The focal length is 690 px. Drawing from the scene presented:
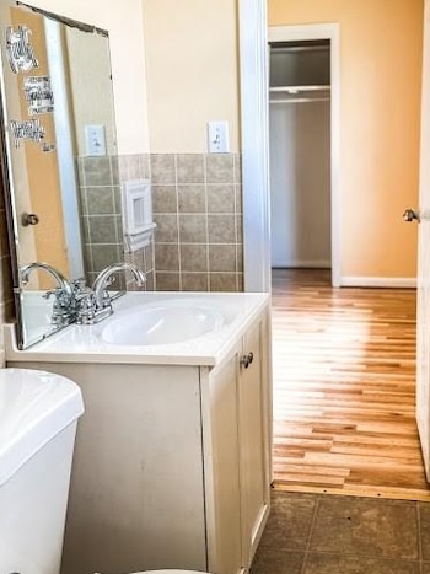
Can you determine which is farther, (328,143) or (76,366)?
(328,143)

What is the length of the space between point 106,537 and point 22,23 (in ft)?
4.18

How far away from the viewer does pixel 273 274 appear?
252 inches

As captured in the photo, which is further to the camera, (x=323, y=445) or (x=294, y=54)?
(x=294, y=54)

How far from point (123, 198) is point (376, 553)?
55.8 inches

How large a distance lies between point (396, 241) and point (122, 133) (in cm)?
373

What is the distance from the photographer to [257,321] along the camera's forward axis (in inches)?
84.5

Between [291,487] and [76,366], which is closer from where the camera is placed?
[76,366]

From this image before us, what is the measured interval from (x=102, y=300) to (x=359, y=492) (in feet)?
4.14

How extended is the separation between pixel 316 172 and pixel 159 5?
404cm

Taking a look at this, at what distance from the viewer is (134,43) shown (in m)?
2.40

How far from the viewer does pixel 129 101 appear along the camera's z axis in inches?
93.3

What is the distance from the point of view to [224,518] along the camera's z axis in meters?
1.80

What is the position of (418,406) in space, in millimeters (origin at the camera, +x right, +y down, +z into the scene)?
(903, 528, 3037)

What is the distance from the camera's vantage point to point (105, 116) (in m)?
2.17

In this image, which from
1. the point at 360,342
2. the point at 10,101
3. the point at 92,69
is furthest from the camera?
the point at 360,342

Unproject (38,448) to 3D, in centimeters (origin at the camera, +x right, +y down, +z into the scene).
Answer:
(-33, 30, 133)

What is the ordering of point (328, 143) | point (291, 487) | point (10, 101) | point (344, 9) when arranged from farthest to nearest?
point (328, 143) → point (344, 9) → point (291, 487) → point (10, 101)

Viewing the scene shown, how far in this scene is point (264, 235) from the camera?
2.47 m

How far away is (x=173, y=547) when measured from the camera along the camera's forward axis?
5.61 feet

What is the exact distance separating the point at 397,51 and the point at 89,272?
13.2 ft

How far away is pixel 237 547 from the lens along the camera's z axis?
1969 mm

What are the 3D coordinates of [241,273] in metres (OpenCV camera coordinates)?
(0.10, -0.05, 2.52)
